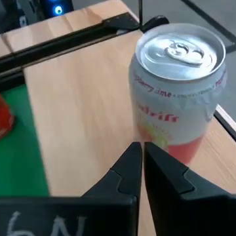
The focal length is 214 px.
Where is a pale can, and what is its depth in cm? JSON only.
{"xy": [177, 91], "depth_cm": 12.5}
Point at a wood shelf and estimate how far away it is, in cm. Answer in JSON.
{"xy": [80, 118], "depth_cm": 25.7}
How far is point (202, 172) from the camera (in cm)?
20.6
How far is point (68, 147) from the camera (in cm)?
23.6
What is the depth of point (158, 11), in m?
1.93
